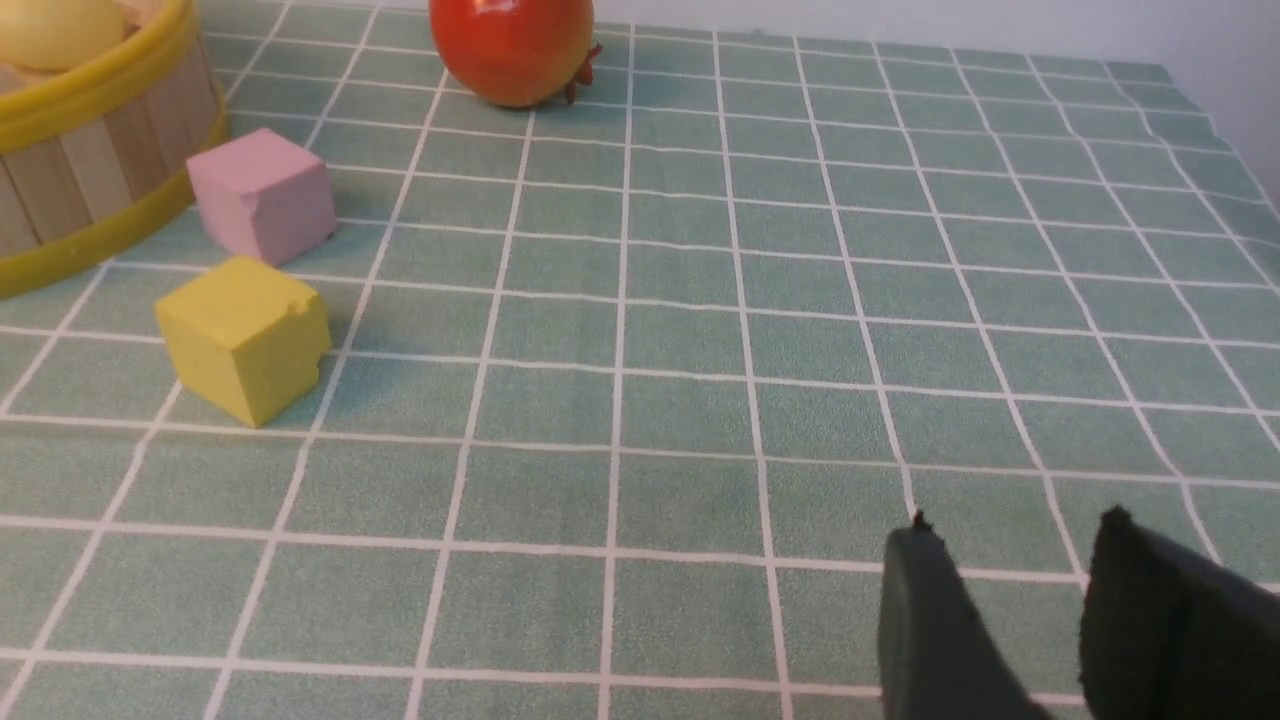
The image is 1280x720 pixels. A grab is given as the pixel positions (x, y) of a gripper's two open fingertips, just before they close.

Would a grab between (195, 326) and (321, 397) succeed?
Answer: Yes

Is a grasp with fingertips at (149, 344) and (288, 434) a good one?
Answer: Yes

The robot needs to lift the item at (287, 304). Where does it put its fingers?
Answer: [[143, 371], [361, 372]]

